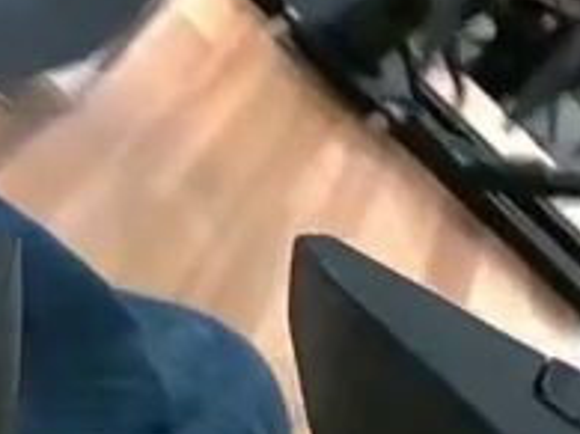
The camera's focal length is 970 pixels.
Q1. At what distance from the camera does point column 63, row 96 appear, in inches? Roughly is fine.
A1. 22

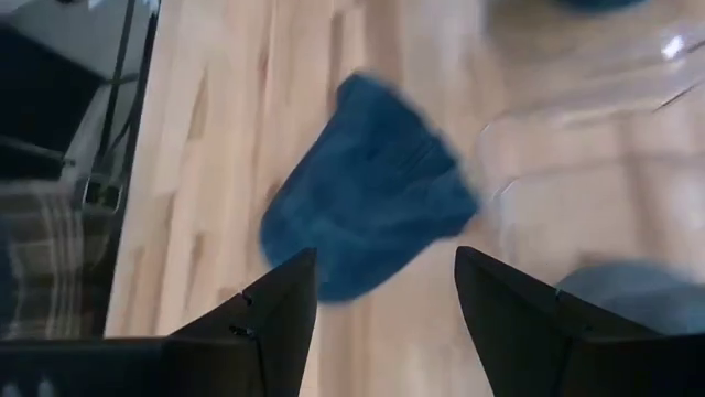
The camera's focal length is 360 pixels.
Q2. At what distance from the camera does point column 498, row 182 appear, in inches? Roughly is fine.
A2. 13

